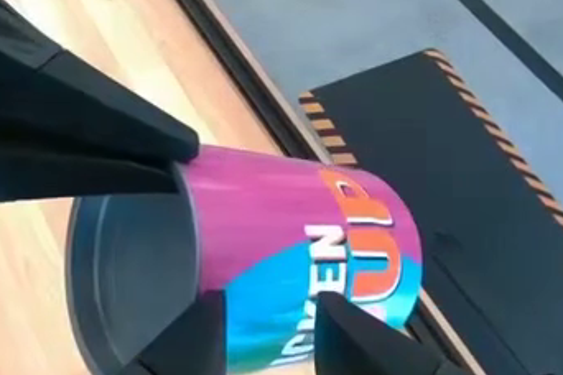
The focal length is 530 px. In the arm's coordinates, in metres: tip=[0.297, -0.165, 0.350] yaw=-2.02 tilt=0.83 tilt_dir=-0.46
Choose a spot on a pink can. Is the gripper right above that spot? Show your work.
Pink can: at (300, 247)
Spot straight below the gripper: (265, 326)
Gap right in the picture ≈ 0.009 m
Gap up in the picture ≈ 0.019 m
Picture right, in the arm's axes = (cos(yaw), sin(yaw)) = (cos(-2.02), sin(-2.02)) = (-0.434, -0.901)
Picture up, in the arm's axes = (-sin(yaw), cos(yaw)) = (0.901, -0.434)
Move = gap right × picture right + gap up × picture up = 0.009 × (-0.434, -0.901) + 0.019 × (0.901, -0.434) = (0.013, -0.016) m
Target = tip + move = (0.297, -0.165) + (0.013, -0.016) = (0.310, -0.181) m
Length of the move = √(0.013² + (-0.016)²) = 0.021 m
Lined up (within 0.02 m)? 0.021 ≥ 0.02, so no
